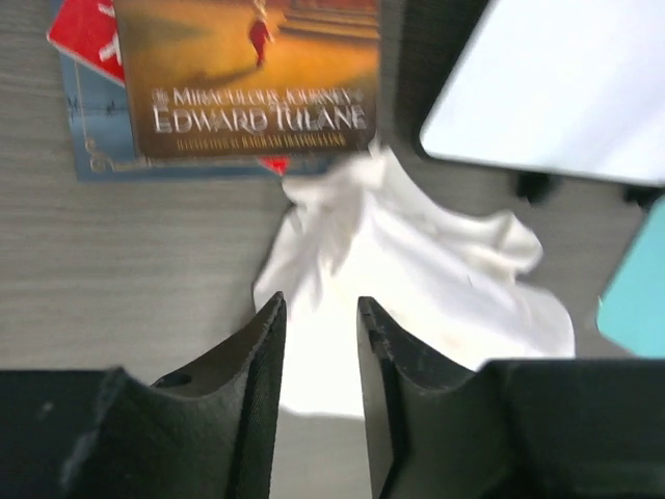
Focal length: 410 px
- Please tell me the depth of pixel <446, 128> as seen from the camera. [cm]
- 27 centimetres
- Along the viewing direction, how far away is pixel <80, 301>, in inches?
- 10 inches
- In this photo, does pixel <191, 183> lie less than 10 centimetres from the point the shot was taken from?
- nope
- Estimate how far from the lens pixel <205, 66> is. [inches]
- 8 inches
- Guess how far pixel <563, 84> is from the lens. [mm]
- 263 millimetres
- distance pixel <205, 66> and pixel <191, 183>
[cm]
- 8 centimetres
